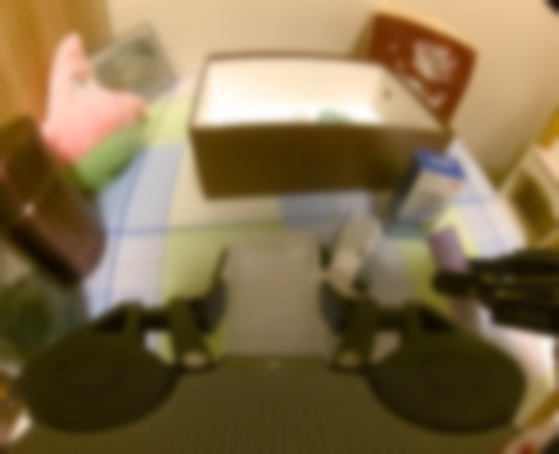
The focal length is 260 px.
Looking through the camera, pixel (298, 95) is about 47.1 centimetres away.
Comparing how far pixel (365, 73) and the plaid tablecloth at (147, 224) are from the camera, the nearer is the plaid tablecloth at (147, 224).
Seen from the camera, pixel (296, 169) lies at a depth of 31.0 centimetres.
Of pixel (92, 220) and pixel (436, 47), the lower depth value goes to pixel (92, 220).
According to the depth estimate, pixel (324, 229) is 32.5 centimetres from the camera.
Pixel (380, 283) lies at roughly 28.4 centimetres from the camera.
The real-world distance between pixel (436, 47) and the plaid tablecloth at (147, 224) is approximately 59.0 centimetres.
